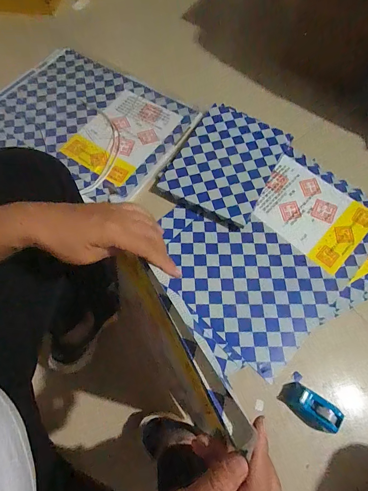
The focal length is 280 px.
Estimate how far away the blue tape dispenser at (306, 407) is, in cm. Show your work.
Endpoints: (281, 389), (340, 427)
True size ≈ 16.1 cm
Size in the image = √((340 - 281)² + (427 - 389)²) = 70 px
Distance = focal length × true size / size in the image = 280 × 16.1 / 70 = 64.4 cm
